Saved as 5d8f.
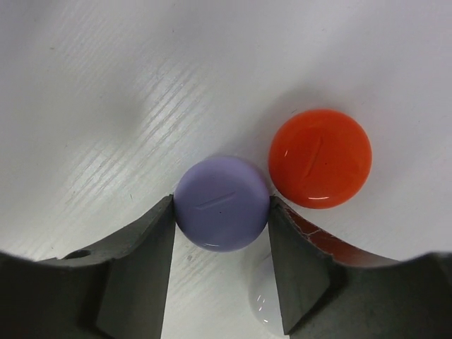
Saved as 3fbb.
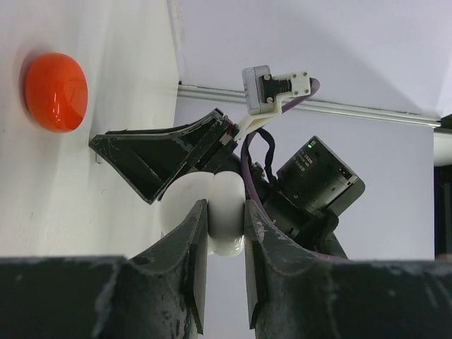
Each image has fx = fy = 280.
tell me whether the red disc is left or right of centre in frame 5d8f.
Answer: right
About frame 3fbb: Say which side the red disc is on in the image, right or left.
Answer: left
